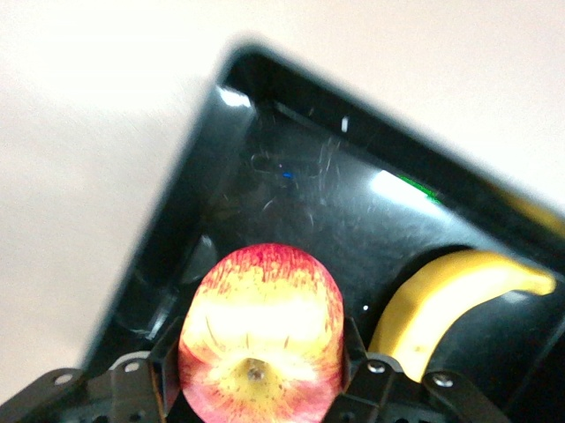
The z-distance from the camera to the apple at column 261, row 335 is 11.8 cm.
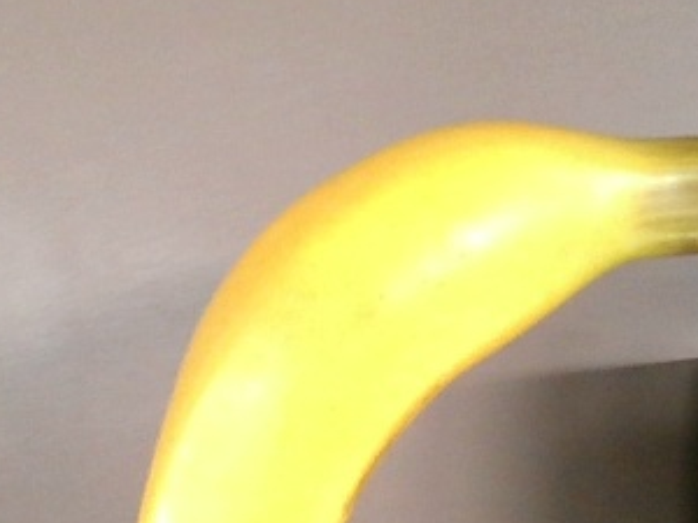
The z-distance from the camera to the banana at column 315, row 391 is 13.1 cm.
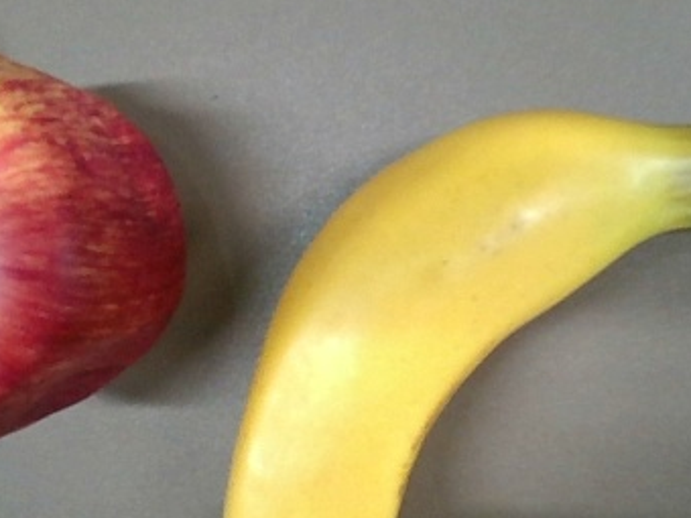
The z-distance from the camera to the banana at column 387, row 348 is 13.1 cm.
